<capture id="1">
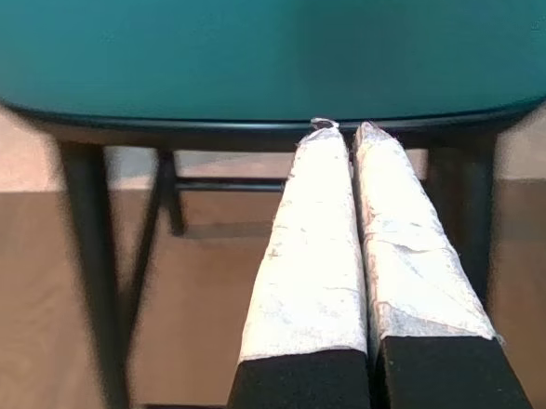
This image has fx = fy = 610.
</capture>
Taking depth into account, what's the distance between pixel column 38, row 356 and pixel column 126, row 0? 28.7 inches
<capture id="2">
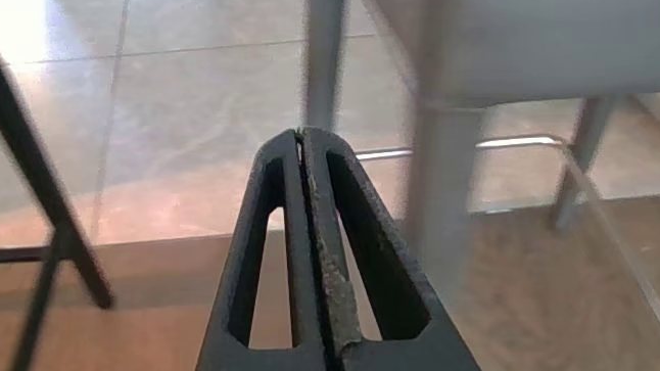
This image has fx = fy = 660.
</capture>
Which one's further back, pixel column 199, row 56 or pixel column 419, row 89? pixel column 199, row 56
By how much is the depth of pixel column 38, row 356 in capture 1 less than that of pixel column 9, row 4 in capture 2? 30.4 inches
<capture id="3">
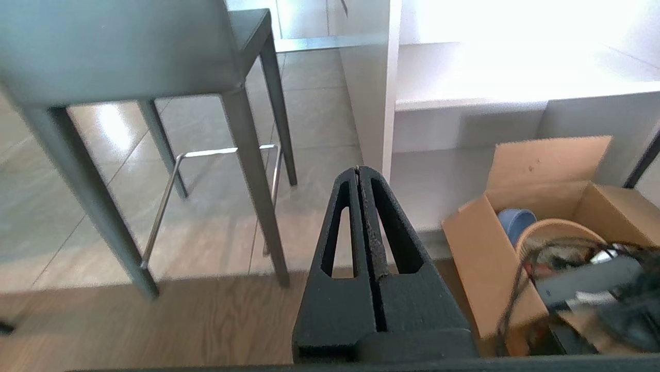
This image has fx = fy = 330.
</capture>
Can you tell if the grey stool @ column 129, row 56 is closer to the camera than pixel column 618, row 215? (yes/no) yes
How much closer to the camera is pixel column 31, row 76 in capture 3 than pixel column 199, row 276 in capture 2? 18.6 inches
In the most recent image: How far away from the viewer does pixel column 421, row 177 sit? 38.3 inches
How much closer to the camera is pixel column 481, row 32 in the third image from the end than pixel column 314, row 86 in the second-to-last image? 23.1 inches
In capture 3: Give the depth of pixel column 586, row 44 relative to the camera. 30.5 inches
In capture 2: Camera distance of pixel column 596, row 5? 13.9 inches
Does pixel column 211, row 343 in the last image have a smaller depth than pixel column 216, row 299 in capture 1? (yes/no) yes
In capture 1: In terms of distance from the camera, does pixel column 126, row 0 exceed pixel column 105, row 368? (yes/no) no
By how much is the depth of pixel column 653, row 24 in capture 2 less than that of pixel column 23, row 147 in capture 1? 30.9 inches
